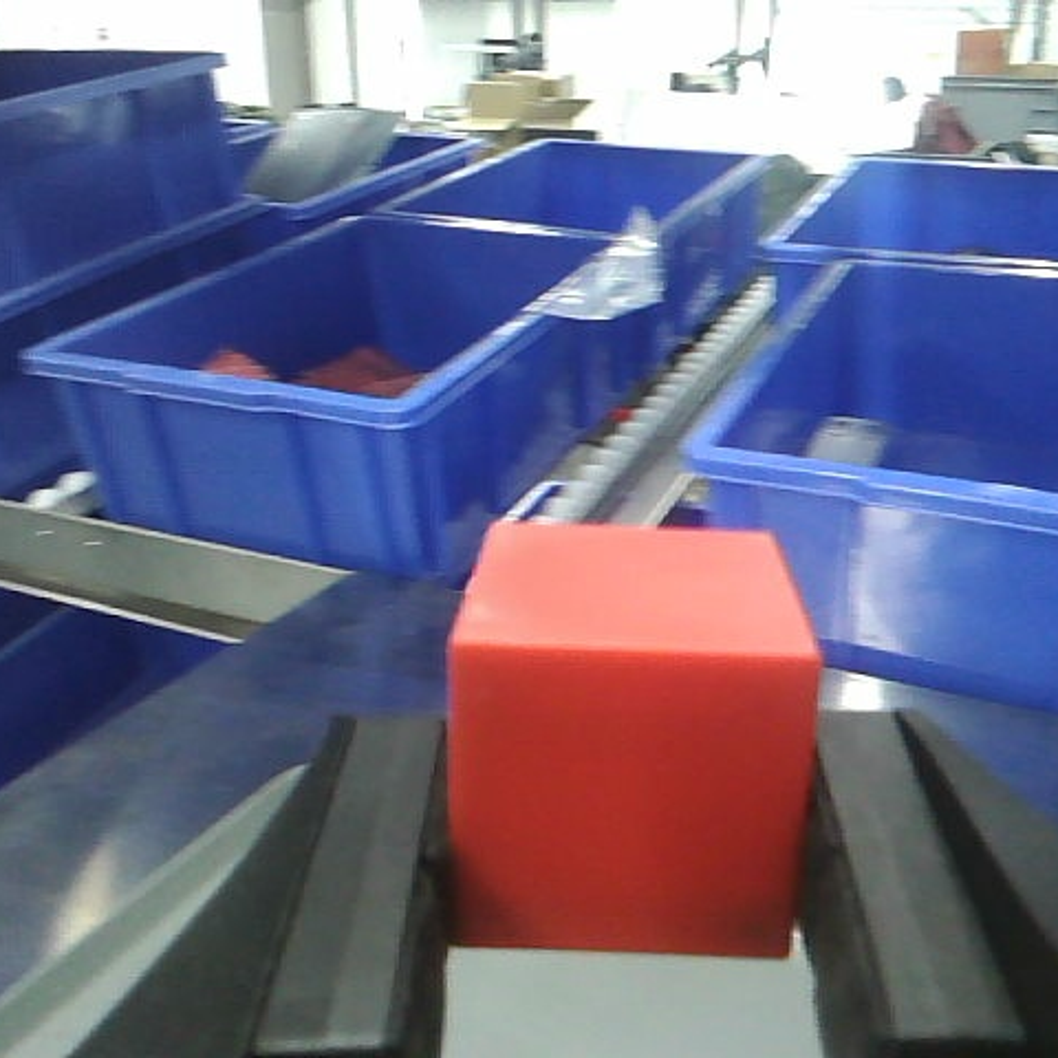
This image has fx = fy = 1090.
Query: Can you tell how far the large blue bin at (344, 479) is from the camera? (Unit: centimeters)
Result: 79.5 cm
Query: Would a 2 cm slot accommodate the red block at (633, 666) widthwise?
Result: No
